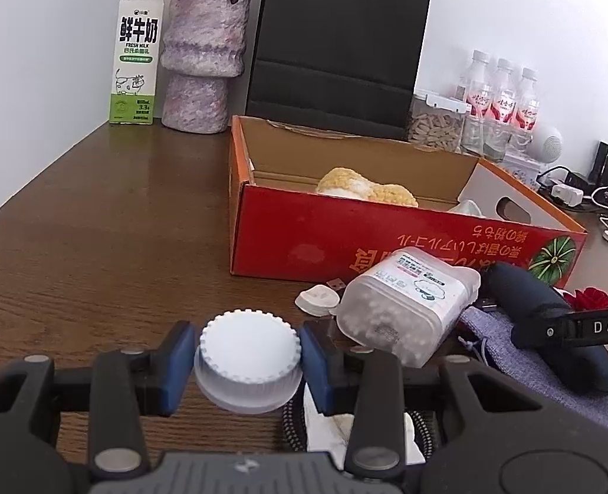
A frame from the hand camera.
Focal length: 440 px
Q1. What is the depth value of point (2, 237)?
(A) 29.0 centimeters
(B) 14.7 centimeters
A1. A

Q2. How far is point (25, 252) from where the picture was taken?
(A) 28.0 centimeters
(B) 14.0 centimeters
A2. A

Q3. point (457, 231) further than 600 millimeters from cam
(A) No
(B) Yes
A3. A

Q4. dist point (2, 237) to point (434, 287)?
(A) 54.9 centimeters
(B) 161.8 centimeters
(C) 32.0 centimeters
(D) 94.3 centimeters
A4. C

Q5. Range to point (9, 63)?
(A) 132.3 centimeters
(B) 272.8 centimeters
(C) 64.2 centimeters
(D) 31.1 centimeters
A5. C

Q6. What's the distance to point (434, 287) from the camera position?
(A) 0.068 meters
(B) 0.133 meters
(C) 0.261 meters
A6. C

